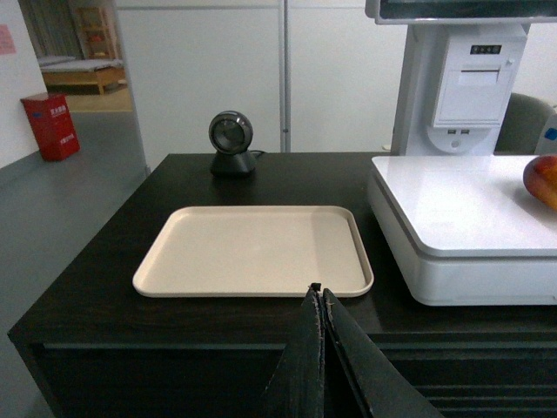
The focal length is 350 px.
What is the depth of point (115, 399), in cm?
41.1
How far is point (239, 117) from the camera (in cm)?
72.0
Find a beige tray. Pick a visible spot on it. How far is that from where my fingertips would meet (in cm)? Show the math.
Where the fingertips would meet: pixel (317, 295), depth ≈ 10.0 cm
Beige tray: pixel (211, 252), depth ≈ 50.3 cm
Forward = object depth − fingertip depth = 50.3 − 10.0 = 40.3 cm
Right of the fingertips ≈ -11.7 cm
Down from the fingertips ≈ 3.0 cm
Total distance = √(forward² + right² + down²) = √(40.3² + (-11.7)² + 3.0²) = 42.1 cm
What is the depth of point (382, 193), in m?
0.510
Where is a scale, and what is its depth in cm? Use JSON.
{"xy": [449, 91], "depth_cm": 57.7}
